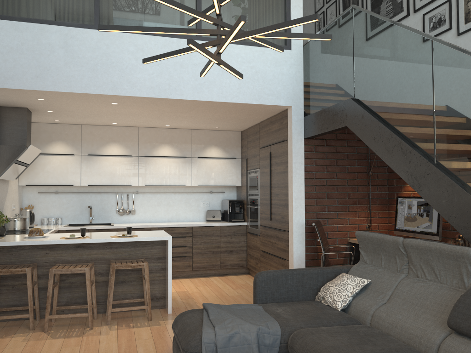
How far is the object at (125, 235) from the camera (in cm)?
452.4
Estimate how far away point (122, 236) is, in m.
4.563
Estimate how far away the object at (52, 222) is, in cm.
634.1
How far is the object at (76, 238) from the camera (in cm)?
444.6
